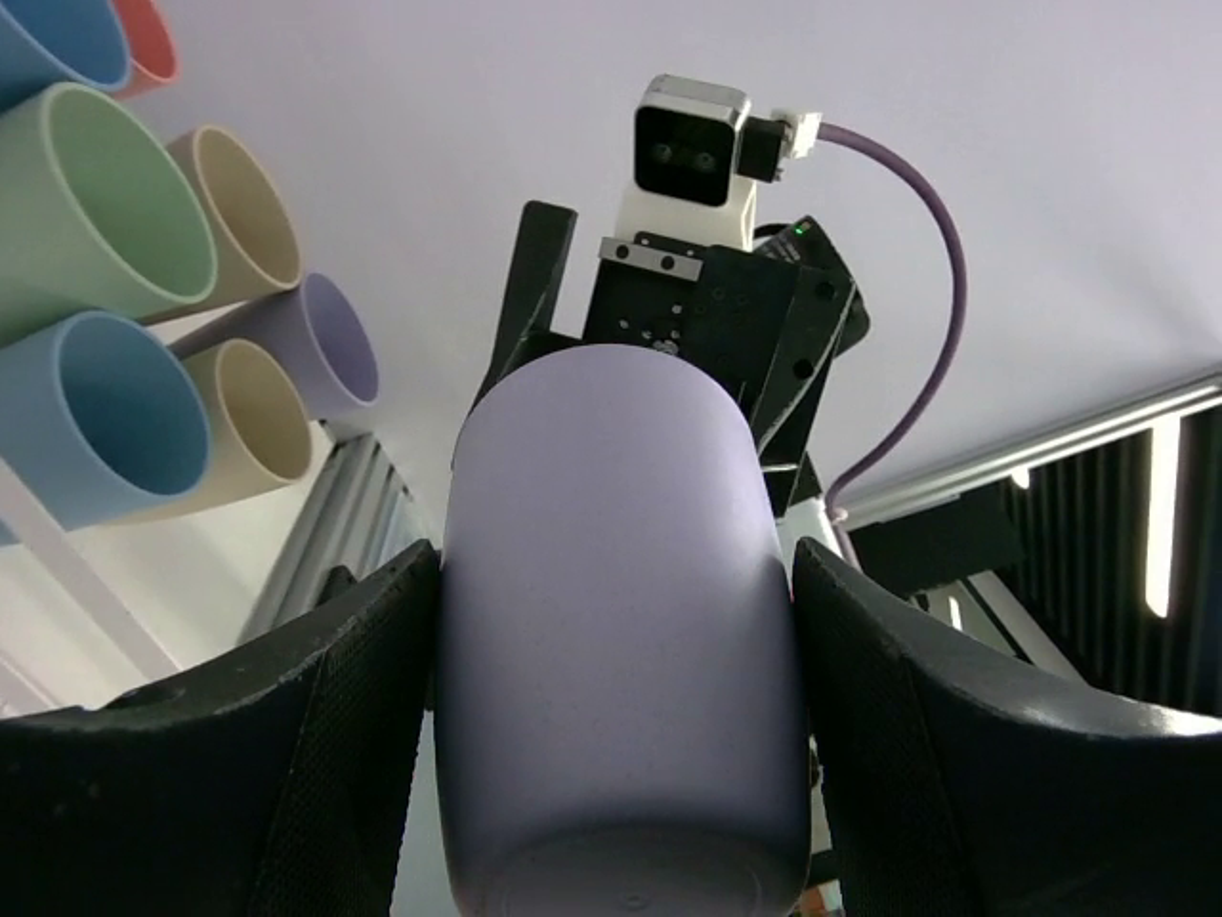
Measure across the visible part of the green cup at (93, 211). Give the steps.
Physical span ≈ 8.5 cm
Opposite edges: (71, 84), (110, 309)
Span in the image = sqrt((110 - 71)^2 + (309 - 84)^2) = 228 px
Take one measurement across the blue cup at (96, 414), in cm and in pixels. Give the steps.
Physical span ≈ 7.3 cm
Opposite edges: (65, 320), (129, 512)
Span in the image = sqrt((129 - 65)^2 + (512 - 320)^2) = 202 px
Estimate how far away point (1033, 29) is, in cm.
62.5
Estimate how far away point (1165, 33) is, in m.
0.64
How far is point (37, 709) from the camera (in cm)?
31.7
